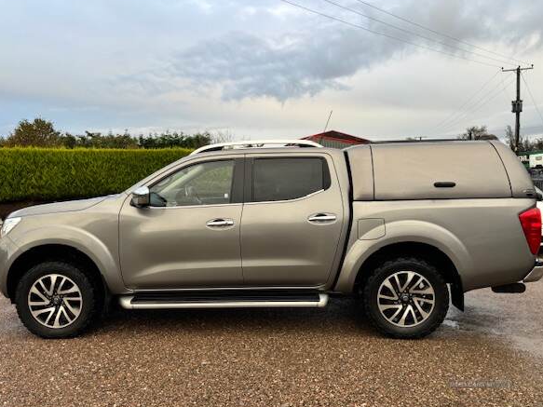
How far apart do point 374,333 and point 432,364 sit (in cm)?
76

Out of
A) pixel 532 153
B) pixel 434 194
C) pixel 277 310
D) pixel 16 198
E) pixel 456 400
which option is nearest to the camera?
pixel 456 400

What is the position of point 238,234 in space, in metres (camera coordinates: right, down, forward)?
(-0.30, 0.28, 4.20)

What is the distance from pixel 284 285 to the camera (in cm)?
430

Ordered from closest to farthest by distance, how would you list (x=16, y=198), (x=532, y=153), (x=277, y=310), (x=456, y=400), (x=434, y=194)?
(x=456, y=400) → (x=434, y=194) → (x=277, y=310) → (x=16, y=198) → (x=532, y=153)

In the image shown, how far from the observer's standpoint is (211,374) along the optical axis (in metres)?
3.57

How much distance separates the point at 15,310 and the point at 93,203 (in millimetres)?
1960

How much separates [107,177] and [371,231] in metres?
10.2

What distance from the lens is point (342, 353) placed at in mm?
3979

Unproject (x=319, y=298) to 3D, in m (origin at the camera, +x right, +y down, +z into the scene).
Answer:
(0.43, 0.86, 4.18)

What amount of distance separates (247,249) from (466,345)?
7.11 feet

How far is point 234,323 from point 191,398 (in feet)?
5.19

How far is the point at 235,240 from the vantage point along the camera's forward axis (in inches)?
165

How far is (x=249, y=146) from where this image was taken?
4680mm

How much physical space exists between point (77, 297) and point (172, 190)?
1326mm

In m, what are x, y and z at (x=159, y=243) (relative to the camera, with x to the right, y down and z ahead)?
(-1.02, 0.37, 4.21)

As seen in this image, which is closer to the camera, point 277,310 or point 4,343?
point 4,343

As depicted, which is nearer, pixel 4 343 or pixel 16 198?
pixel 4 343

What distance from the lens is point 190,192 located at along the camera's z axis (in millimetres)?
4406

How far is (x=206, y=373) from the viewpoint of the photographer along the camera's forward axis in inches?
142

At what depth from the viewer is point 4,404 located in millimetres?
3112

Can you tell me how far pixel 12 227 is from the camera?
432 cm

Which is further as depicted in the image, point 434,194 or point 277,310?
point 277,310
